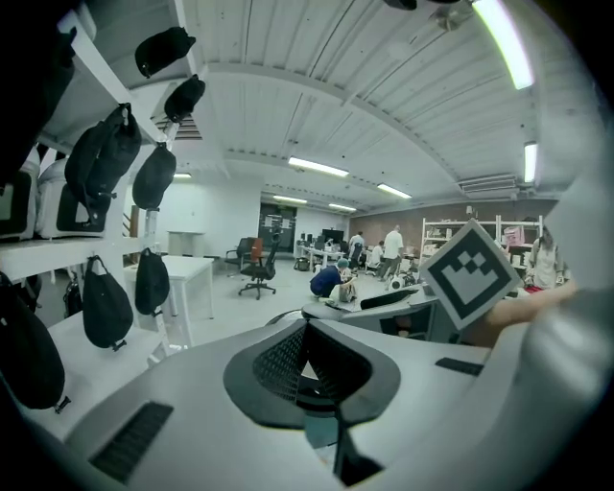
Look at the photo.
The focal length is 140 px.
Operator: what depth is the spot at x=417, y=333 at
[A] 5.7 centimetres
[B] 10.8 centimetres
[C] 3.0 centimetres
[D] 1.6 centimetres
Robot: [B]
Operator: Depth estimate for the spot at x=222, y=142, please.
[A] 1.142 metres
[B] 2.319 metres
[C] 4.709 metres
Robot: [B]
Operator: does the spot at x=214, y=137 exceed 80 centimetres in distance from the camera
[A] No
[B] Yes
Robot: [B]
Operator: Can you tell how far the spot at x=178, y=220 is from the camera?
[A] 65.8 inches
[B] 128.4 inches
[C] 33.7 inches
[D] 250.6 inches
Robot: [B]
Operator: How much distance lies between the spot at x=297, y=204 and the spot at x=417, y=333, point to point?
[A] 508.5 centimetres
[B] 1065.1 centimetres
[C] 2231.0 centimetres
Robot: [A]
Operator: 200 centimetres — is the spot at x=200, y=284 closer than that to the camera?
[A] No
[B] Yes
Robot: [A]
